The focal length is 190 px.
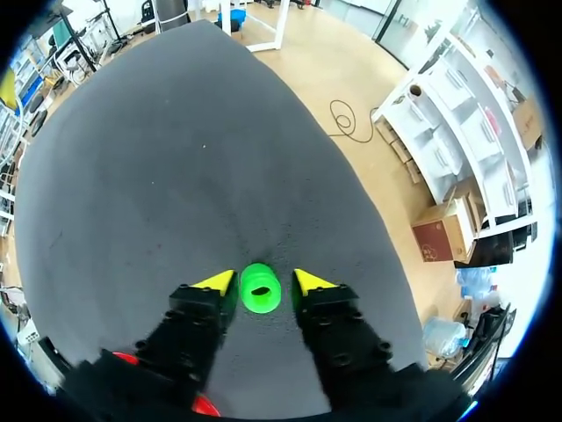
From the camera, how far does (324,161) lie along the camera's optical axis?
0.550ft

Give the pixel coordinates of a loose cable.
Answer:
(351, 120)

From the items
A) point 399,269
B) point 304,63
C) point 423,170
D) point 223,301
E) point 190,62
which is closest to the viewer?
point 223,301

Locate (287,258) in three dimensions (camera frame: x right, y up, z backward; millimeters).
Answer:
(14, -43, -146)

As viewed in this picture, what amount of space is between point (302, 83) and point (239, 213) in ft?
4.569

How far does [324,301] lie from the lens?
0.241 ft

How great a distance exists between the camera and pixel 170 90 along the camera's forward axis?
0.174m

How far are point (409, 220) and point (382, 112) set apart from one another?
2.578 feet

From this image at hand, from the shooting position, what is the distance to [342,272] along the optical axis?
0.147 meters

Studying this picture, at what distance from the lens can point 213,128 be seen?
0.543 feet

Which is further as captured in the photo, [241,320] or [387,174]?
[387,174]

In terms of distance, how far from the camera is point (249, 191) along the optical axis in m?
0.155

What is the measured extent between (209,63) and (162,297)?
0.922 ft

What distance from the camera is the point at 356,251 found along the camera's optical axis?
0.152 metres

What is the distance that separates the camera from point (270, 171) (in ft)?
0.527

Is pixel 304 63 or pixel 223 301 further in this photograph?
pixel 304 63

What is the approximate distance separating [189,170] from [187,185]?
0.044ft

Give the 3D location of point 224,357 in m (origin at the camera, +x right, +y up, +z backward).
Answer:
(-0.041, -0.136, -0.120)
